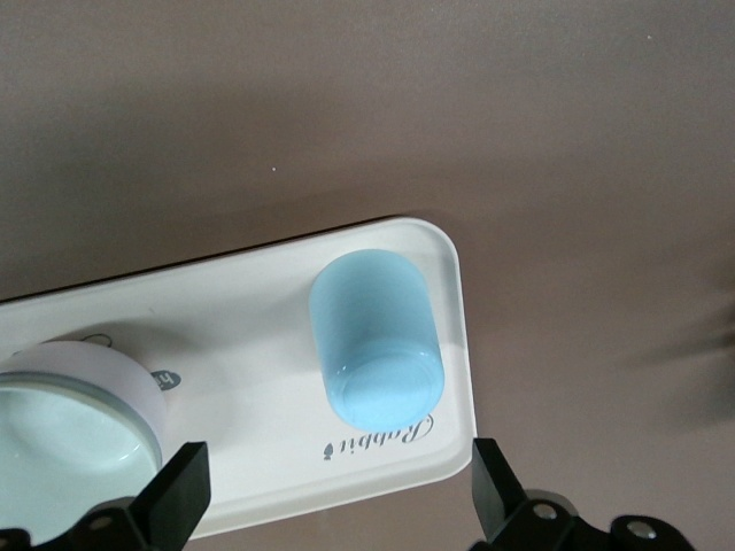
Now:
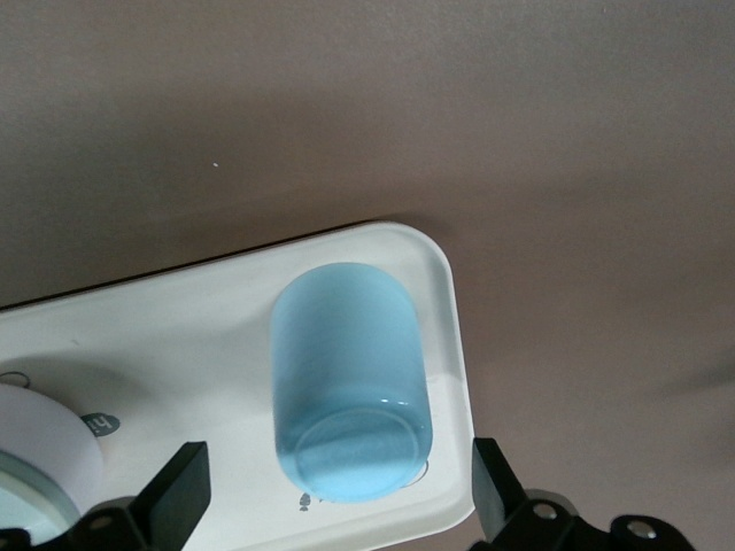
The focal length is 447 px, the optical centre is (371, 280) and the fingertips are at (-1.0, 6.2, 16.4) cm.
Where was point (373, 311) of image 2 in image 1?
[398, 287]
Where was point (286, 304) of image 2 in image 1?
[324, 282]
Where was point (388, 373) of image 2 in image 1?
[412, 332]
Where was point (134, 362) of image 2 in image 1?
[198, 328]
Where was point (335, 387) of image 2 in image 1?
[371, 341]
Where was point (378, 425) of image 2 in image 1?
[404, 368]
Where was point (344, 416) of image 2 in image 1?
[379, 362]
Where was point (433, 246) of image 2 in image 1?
[444, 237]
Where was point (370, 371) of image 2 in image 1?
[398, 330]
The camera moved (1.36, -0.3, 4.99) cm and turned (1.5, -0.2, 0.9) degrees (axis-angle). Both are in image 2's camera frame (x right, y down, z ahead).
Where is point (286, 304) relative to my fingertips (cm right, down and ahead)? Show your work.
Match in image 1: (324, 282)
Lens distortion: small
Without the rotation = (324, 282) rotated by (-1.5, 0.2, -0.9) degrees = (326, 294)
Shift in x = 326 - 286 = 40 px
Pixels from centre = 326 - 371 = -45 px
Depth = (focal length * move right - pixels from centre * move ahead) / shift = (447 * 1.36 - (-45) * 4.99) / 40 = (607.92 - (-224.55)) / 40 = 832.47 / 40 = 20.8 cm
Right of the camera = (x - centre x) * depth / focal length = (286 - 371) * 20.8 / 447 = -4.0 cm
Down from the camera = (y - centre y) * depth / focal length = (304 - 280) * 20.8 / 447 = 1.1 cm
From the fingertips = (right, down, depth) - fingertips = (-4.0, 1.1, 20.8) - (-1.0, 6.2, 16.4) = (-3.0, -5.1, 4.4) cm
Between the fingers? no
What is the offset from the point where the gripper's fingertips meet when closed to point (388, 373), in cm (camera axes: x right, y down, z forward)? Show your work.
Match in image 1: (412, 332)
Lens distortion: small
Without the rotation = (412, 332) rotated by (-1.5, 0.2, -0.9) degrees = (415, 343)
Shift in y = 343 - 373 = -30 px
Pixels from centre = 343 - 280 = 63 px
Depth = (focal length * move down - pixels from centre * move ahead) / shift = (447 * (-0.3) - 63 * 4.99) / (-30) = (-134.1 - 314.37) / (-30) = -448.47 / (-30) = 14.9 cm
Right of the camera = (x - centre x) * depth / focal length = (388 - 371) * 14.9 / 447 = 0.6 cm
Down from the camera = (y - centre y) * depth / focal length = (373 - 280) * 14.9 / 447 = 3.1 cm
From the fingertips = (right, down, depth) - fingertips = (0.6, 3.1, 14.9) - (-1.0, 6.2, 16.4) = (1.6, -3.1, -1.5) cm
Between the fingers? no
